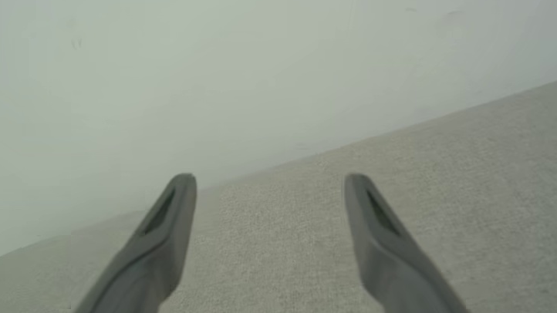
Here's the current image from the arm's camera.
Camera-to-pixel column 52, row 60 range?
About 62.7 cm.
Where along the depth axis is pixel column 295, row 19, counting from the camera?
That's 55.8 cm.
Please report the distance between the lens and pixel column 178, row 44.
59.1 cm or so.
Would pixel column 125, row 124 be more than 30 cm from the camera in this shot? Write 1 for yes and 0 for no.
1
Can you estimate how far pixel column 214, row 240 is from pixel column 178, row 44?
34.9 cm or so.
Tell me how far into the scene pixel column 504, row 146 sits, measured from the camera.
34.1 cm, roughly.
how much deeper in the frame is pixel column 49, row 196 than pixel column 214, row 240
That's about 38.7 cm.
